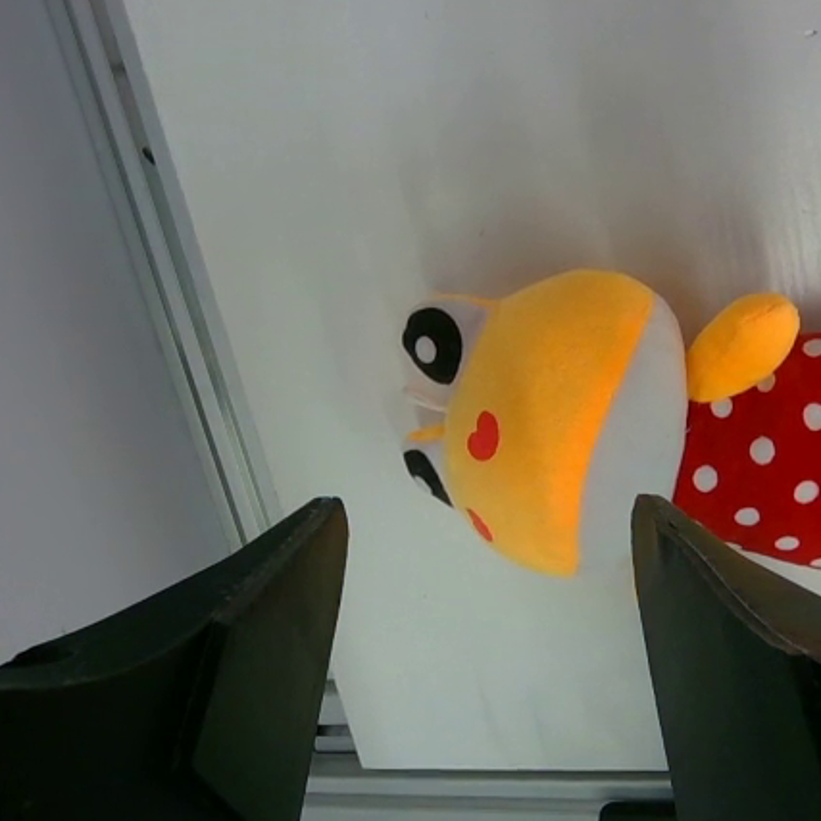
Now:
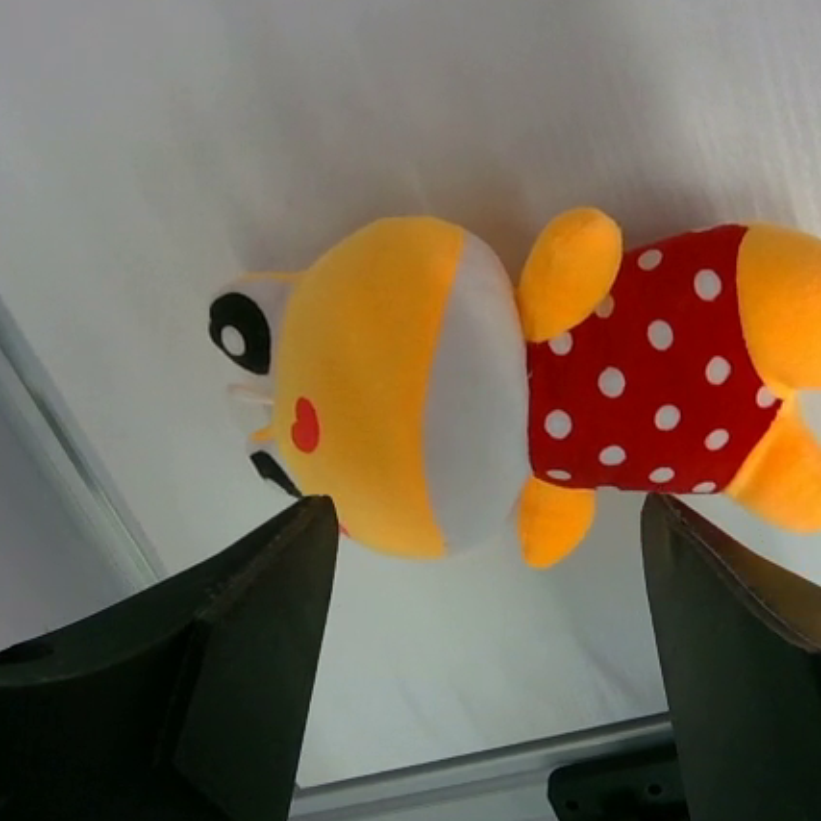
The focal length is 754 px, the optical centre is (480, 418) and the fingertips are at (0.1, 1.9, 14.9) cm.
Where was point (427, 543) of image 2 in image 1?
[563, 562]
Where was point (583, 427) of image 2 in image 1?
[727, 486]
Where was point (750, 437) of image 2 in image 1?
out of view
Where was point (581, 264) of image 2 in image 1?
[760, 342]
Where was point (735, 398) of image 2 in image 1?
out of view
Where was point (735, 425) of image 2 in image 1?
out of view
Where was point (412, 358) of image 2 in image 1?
[592, 396]
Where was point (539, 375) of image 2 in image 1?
[696, 432]
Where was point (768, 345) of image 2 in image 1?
out of view
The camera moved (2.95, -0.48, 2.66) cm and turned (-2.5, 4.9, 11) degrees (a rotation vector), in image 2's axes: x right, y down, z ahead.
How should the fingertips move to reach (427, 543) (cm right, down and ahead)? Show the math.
In image 1: (563, 562)
Lens distortion: small
With the camera's turn undone = (563, 562) rotated by (2.5, -4.9, -11) degrees = (521, 515)
Shift in x = 521 - 427 = 94 px
Pixels from centre = 521 - 480 = 41 px
Depth = (focal length * move right - pixels from centre * move ahead) / shift = (754 * 2.95 - 41 * 2.66) / 94 = (2224.3 - 109.06) / 94 = 2115.24 / 94 = 22.5 cm
Right of the camera = (x - centre x) * depth / focal length = (427 - 480) * 22.5 / 754 = -1.6 cm
Down from the camera = (y - centre y) * depth / focal length = (543 - 418) * 22.5 / 754 = 3.7 cm
Offset = (right, down, depth) - fingertips = (-1.6, 3.7, 22.5) - (0.1, 1.9, 14.9) = (-1.7, 1.8, 7.6) cm
Between the fingers? no
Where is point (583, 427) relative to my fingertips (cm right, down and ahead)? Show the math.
In image 1: (727, 486)
Lens distortion: small
With the camera's turn undone = (727, 486) rotated by (2.5, -4.9, -11) degrees = (662, 411)
Shift in x = 662 - 583 = 79 px
Pixels from centre = 662 - 480 = 182 px
Depth = (focal length * move right - pixels from centre * move ahead) / shift = (754 * 2.95 - 182 * 2.66) / 79 = (2224.3 - 484.12) / 79 = 1740.18 / 79 = 22.0 cm
Right of the camera = (x - centre x) * depth / focal length = (583 - 480) * 22.0 / 754 = 3.0 cm
Down from the camera = (y - centre y) * depth / focal length = (427 - 418) * 22.0 / 754 = 0.3 cm
Offset = (right, down, depth) - fingertips = (3.0, 0.3, 22.0) - (0.1, 1.9, 14.9) = (2.9, -1.6, 7.1) cm
Between the fingers? no
